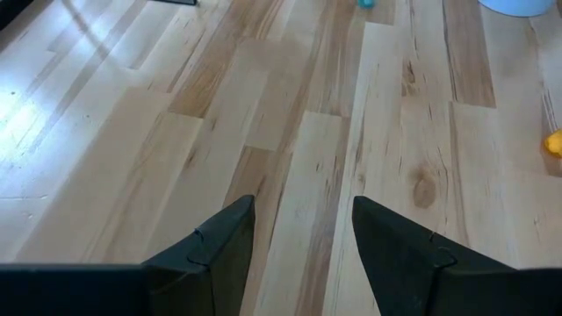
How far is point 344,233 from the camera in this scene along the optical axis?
0.211m

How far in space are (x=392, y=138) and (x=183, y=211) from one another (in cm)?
18.7

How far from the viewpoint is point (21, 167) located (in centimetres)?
23.9

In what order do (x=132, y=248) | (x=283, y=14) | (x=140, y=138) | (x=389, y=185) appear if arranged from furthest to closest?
(x=283, y=14), (x=140, y=138), (x=389, y=185), (x=132, y=248)

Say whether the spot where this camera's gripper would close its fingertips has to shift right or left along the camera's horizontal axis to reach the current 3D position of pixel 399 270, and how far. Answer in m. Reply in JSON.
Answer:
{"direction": "right", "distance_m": 0.020}

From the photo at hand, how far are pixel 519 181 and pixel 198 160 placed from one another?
266mm

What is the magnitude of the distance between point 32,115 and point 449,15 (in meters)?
0.457

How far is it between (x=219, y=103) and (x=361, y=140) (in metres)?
0.136

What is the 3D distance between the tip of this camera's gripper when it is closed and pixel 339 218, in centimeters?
11.5

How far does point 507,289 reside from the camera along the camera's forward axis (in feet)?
0.141

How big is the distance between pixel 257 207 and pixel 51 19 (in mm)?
346

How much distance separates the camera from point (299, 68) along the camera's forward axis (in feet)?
0.960

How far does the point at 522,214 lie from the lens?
0.710 feet

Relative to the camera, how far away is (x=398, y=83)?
28.2 cm

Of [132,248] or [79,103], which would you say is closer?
[132,248]

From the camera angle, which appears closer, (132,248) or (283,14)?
(132,248)

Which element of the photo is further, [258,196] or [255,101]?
[255,101]

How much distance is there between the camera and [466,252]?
2.55 inches

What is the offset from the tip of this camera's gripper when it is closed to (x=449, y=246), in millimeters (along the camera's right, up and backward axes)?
(30, -1, 42)

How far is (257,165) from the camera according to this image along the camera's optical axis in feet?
0.784

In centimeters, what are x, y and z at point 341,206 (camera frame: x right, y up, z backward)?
(4.5, -3.6, -22.1)

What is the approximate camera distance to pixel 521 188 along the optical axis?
22.7cm

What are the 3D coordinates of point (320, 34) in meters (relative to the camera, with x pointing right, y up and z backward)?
(0.041, 0.141, -0.318)

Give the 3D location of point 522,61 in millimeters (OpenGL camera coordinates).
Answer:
(251, 104, -295)

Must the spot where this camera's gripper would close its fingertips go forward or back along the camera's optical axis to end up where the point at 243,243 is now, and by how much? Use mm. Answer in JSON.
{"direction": "back", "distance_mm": 24}

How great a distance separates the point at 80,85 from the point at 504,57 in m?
0.442

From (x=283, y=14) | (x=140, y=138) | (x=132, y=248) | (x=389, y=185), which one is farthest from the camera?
(x=283, y=14)
